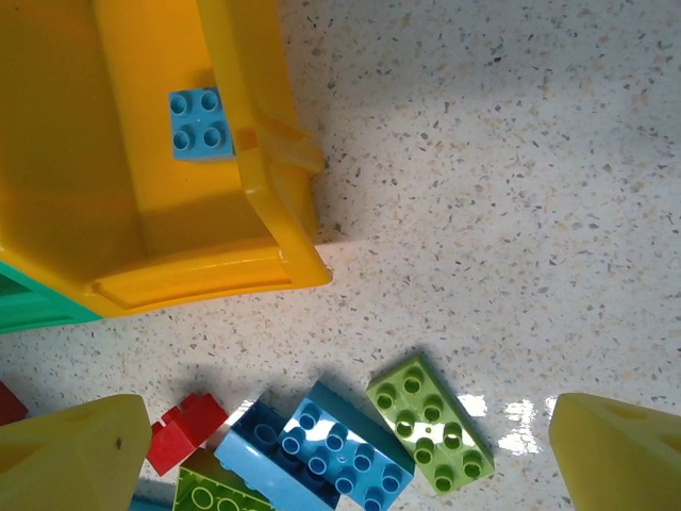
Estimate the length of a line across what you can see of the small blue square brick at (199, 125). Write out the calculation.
Real size ≈ 3.3 cm
Endpoints: (195, 88), (204, 161)
Size in the image = √((204 − 195)² + (161 − 88)²) = 74 px
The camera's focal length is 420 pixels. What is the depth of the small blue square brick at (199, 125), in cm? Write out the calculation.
Depth = focal length × real size / size in the image = 420 × 3.3 / 74 = 18.7 cm
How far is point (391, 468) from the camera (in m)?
0.196
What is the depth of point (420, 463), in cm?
19.7
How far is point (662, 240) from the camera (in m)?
0.172
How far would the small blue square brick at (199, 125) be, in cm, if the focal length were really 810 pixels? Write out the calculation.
Depth = focal length × real size / size in the image = 810 × 3.3 / 74 = 36.1 cm
